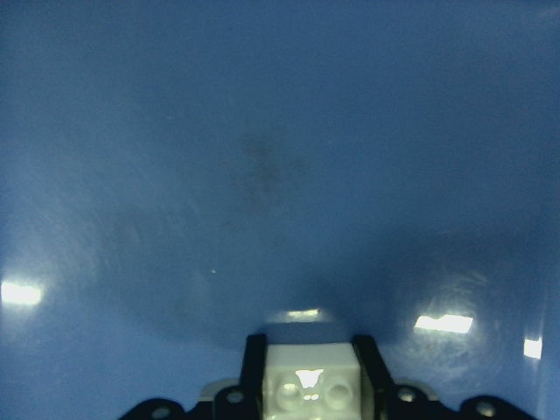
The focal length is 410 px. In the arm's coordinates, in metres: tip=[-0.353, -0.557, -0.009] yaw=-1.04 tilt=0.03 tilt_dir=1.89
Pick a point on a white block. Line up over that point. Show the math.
White block: at (311, 380)
Spot straight below the gripper: (313, 357)
Error right in the picture ~ -0.001 m
Error up in the picture ~ 0.001 m
Picture right, in the arm's axes = (cos(yaw), sin(yaw)) = (cos(-1.04), sin(-1.04)) = (0.506, -0.862)
Picture up, in the arm's axes = (-sin(yaw), cos(yaw)) = (0.862, 0.506)
Move = error right * picture right + error up * picture up = -0.001 * (0.506, -0.862) + 0.001 * (0.862, 0.506) = (0.000, 0.001) m
Target = tip + move = (-0.353, -0.557) + (0.000, 0.001) = (-0.353, -0.556) m
Distance to move = sqrt(0.000**2 + 0.001**2) = 0.001 m
Lined up before moving (within 0.02 m)? 0.001 < 0.02, so yes
